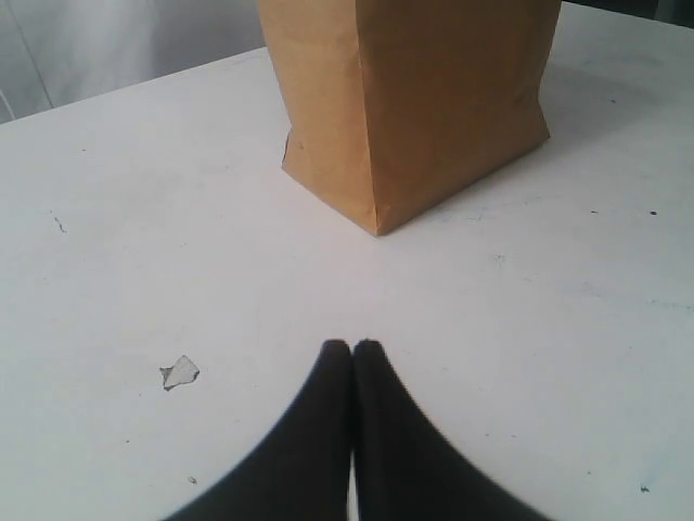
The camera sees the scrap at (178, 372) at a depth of 31 cm.
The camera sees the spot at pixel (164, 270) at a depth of 39 cm.
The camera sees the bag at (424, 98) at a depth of 36 cm.
